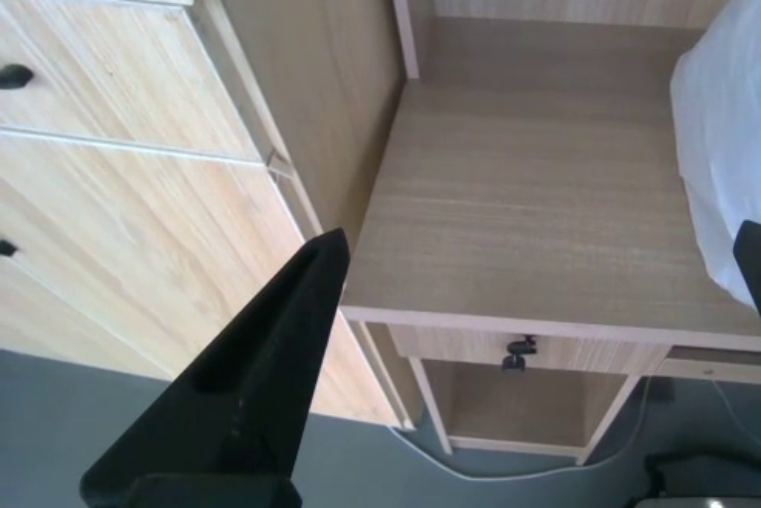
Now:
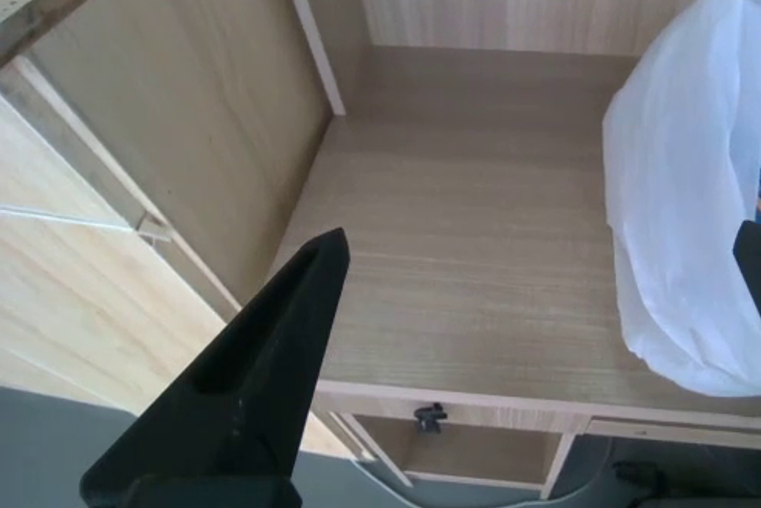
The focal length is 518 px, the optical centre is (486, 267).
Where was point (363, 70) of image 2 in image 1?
[430, 38]
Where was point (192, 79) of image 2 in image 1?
[312, 28]
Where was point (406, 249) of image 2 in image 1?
[492, 198]
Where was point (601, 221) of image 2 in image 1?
[670, 174]
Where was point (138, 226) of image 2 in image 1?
[268, 161]
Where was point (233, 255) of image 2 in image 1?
[331, 202]
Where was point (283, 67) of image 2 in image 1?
[372, 27]
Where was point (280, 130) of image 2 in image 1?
[367, 88]
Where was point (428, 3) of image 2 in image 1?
out of view
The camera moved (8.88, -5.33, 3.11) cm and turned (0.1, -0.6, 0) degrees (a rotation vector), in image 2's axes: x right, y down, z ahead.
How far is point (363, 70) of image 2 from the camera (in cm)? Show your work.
Match in image 1: (430, 38)
Lens distortion: small
With the camera's turn undone = (430, 38) rotated by (-0.1, 0.6, 0) degrees = (436, 39)
Disparity in x = 436 - 363 = 73 px
Pixels from centre = 436 - 486 = -50 px
Depth = (focal length * move right - pixels from centre * move ahead) / disparity = (518 * 8.88 - (-50) * 3.11) / 73 = (4599.84 - (-155.5)) / 73 = 4755.34 / 73 = 65.1 cm
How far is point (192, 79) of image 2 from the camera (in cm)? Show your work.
Match in image 1: (312, 28)
Lens distortion: small
With the camera's turn undone = (312, 28) rotated by (-0.1, 0.6, 0) degrees = (318, 30)
Disparity in x = 318 - 192 = 126 px
Pixels from centre = 318 - 486 = -168 px
Depth = (focal length * move right - pixels from centre * move ahead) / disparity = (518 * 8.88 - (-168) * 3.11) / 126 = (4599.84 - (-522.48)) / 126 = 5122.32 / 126 = 40.7 cm
